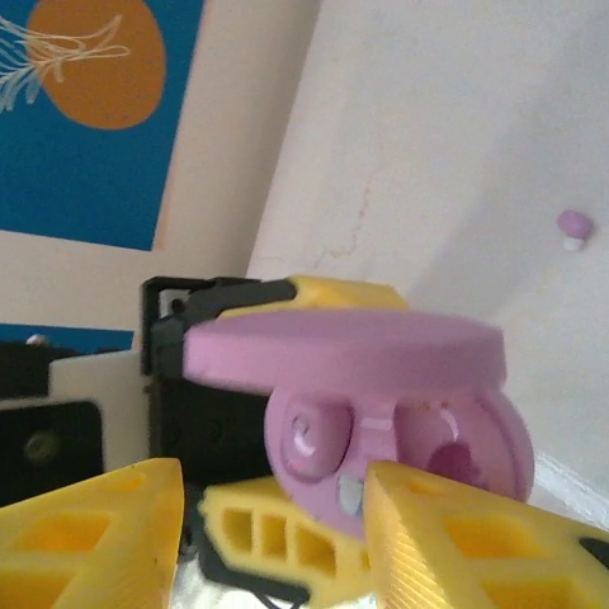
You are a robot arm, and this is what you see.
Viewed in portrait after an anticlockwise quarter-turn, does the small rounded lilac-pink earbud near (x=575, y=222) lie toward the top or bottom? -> Top
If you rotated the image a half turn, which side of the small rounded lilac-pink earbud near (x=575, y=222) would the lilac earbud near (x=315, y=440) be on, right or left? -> Right
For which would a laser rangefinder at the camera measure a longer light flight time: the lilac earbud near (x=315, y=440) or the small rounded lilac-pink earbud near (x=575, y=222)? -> The small rounded lilac-pink earbud
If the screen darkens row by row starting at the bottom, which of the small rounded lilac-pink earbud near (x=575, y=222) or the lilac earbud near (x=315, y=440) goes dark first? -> The lilac earbud
